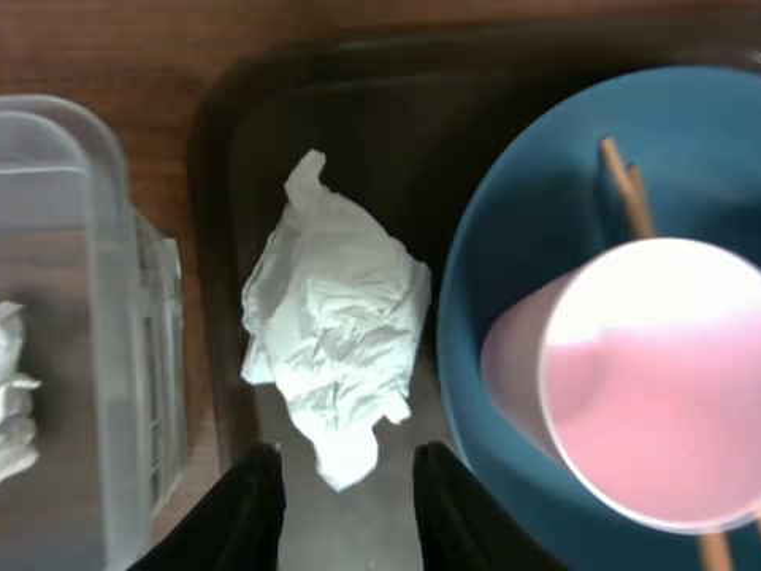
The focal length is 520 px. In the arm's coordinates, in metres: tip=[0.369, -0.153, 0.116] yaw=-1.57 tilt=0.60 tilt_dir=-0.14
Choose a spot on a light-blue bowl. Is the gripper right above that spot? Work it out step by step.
Light-blue bowl: at (731, 140)
Where the gripper would land: (314, 410)
Offset right in the image ≈ 0.166 m
Offset up in the image ≈ 0.109 m
Image right, in the arm's axes = (cos(yaw), sin(yaw)) = (cos(-1.57), sin(-1.57)) = (0.001, -1.000)
Image up, in the arm's axes = (-sin(yaw), cos(yaw)) = (1.000, 0.001)
Move = offset right × image right + offset up × image up = 0.166 × (0.001, -1.000) + 0.109 × (1.000, 0.001) = (0.109, -0.166) m
Target = tip + move = (0.369, -0.153) + (0.109, -0.166) = (0.478, -0.319) m
Distance to move = √(0.109² + (-0.166)²) = 0.199 m
Lined up (within 0.02 m)? 0.199 ≥ 0.02, so no
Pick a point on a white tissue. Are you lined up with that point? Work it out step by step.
White tissue: at (336, 287)
Where the gripper would land: (314, 410)
Offset right in the image ≈ 0.007 m
Offset up in the image ≈ 0.047 m
Image right, in the arm's axes = (cos(yaw), sin(yaw)) = (cos(-1.57), sin(-1.57)) = (0.001, -1.000)
Image up, in the arm's axes = (-sin(yaw), cos(yaw)) = (1.000, 0.001)
Move = offset right × image right + offset up × image up = 0.007 × (0.001, -1.000) + 0.047 × (1.000, 0.001) = (0.047, -0.007) m
Target = tip + move = (0.369, -0.153) + (0.047, -0.007) = (0.416, -0.160) m
Distance to move = √(0.047² + (-0.007)²) = 0.048 m
Lined up (within 0.02 m)? 0.048 ≥ 0.02, so no
